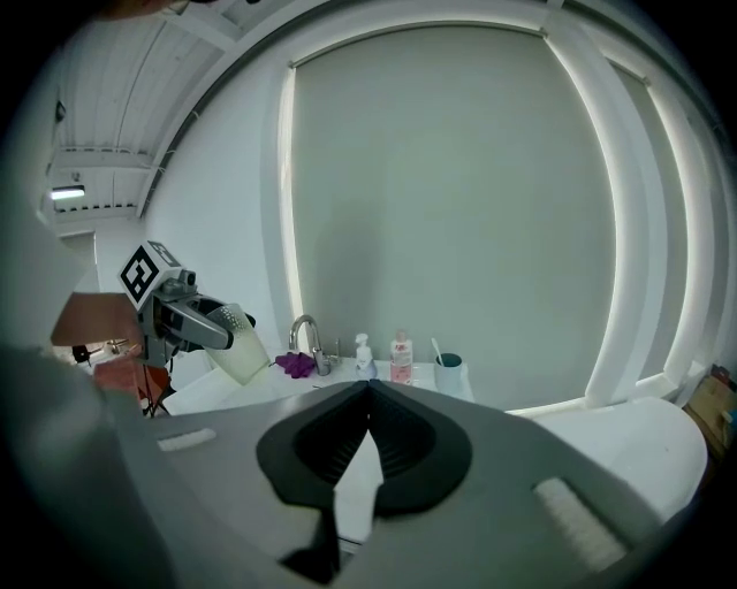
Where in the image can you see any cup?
column 238, row 342

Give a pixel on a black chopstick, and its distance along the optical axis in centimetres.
I don't see a black chopstick.

